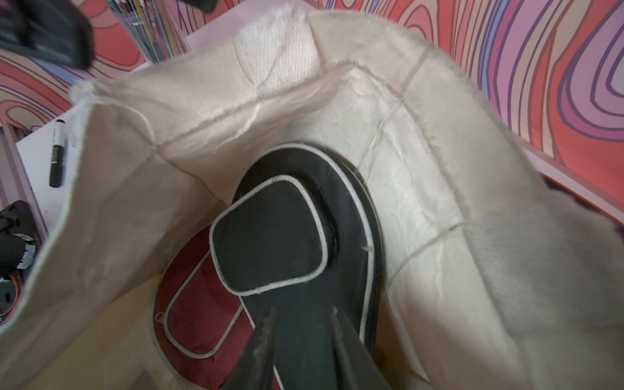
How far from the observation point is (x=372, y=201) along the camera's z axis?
0.16 meters

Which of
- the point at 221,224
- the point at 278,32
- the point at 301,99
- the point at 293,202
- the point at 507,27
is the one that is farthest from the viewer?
the point at 507,27

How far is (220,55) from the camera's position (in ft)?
0.38

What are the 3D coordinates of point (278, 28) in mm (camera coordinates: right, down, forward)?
(-12, -81, 113)

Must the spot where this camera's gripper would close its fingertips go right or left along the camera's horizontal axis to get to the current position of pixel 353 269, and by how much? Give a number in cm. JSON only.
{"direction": "right", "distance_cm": 3.8}

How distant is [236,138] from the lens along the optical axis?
155mm

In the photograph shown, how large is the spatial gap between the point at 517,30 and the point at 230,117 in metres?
0.47

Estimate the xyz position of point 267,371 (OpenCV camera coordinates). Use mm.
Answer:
(-11, 56, 74)

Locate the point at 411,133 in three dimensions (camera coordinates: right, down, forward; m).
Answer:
(0.058, -0.030, 0.115)

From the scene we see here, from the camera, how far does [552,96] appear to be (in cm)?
35.0

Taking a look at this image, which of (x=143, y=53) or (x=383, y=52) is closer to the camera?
(x=383, y=52)

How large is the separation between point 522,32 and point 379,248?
42.6cm

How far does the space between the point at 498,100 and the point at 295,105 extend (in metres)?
0.47

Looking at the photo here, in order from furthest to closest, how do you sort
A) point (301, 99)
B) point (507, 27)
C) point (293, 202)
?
point (507, 27) → point (293, 202) → point (301, 99)

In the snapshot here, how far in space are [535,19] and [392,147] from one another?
40.2 centimetres

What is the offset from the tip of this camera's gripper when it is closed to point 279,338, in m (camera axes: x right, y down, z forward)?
(-0.023, 0.083, 0.122)

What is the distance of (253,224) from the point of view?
0.22m

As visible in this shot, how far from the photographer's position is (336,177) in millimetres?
166

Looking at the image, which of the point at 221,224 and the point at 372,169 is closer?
the point at 372,169

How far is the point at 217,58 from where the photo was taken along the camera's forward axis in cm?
11.5

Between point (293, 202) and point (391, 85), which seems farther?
point (293, 202)

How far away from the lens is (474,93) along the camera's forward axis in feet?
0.31

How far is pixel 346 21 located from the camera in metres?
0.11

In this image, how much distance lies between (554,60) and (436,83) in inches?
16.16

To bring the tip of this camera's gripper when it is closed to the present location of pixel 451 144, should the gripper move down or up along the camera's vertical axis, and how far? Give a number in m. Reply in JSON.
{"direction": "up", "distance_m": 0.072}

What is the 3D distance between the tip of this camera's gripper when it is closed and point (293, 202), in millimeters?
102

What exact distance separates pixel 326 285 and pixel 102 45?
672 mm
